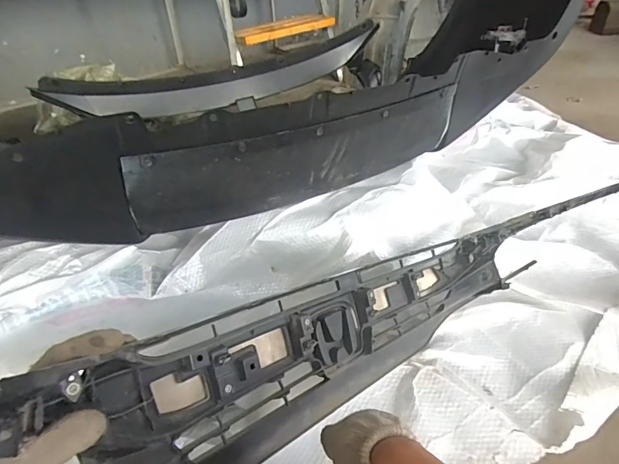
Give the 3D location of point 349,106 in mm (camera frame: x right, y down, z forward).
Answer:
(87, -274, 846)

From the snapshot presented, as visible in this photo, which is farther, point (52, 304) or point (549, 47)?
point (549, 47)

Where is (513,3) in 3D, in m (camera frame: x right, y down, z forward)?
(0.599, -0.670, 1.135)

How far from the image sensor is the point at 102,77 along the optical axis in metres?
1.198

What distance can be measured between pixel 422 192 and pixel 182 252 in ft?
2.180

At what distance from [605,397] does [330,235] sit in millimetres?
634

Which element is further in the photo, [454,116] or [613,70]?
[613,70]

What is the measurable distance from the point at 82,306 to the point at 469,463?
938 mm

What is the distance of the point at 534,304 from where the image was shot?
95.1cm

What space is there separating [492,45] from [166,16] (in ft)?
6.244

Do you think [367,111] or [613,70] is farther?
[613,70]

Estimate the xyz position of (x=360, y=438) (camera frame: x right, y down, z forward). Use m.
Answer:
(0.050, 0.203, 0.380)

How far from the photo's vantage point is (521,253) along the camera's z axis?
3.509 feet

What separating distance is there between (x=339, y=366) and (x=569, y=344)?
0.569 metres

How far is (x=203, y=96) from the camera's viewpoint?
47.83 inches

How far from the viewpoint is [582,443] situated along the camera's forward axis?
2.341 feet

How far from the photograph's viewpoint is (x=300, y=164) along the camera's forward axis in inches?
34.42

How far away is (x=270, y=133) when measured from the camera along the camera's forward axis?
2.607 ft

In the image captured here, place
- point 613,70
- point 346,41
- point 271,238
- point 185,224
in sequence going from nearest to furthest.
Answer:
point 185,224
point 271,238
point 346,41
point 613,70

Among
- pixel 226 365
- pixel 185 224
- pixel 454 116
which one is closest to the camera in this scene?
pixel 226 365

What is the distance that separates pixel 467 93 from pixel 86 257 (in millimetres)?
1052

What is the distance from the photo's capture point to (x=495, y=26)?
1177mm

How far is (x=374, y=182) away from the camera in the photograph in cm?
102.6
